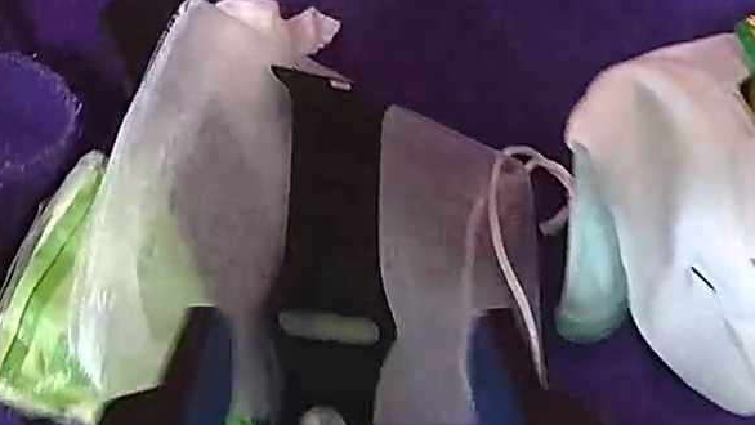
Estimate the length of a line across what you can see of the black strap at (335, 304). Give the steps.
True size ~ 2.6 cm
Edge pixels: (268, 301), (389, 307)
Size in the image = sqrt((389 - 268)**2 + (307 - 301)**2) = 121 px
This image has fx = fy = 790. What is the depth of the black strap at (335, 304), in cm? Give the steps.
Distance = focal length * true size / size in the image = 790 * 2.6 / 121 = 17.0 cm
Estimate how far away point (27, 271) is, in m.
0.152
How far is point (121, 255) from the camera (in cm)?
14.4
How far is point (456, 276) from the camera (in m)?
0.187
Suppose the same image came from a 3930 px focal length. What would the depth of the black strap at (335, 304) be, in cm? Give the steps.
Distance = focal length * true size / size in the image = 3930 * 2.6 / 121 = 84.4 cm
